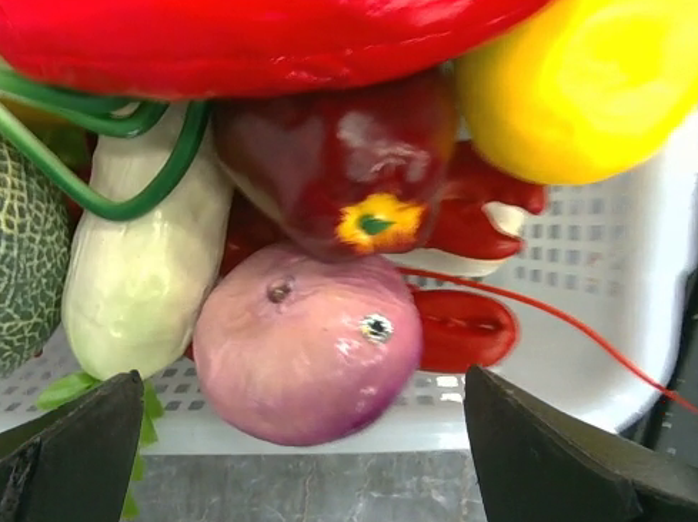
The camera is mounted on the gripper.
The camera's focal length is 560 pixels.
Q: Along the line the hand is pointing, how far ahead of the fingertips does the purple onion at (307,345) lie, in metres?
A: 0.017 metres.
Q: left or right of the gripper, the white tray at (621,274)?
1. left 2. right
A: 2
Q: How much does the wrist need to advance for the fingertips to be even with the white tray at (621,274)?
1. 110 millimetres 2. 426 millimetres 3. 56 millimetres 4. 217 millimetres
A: 3
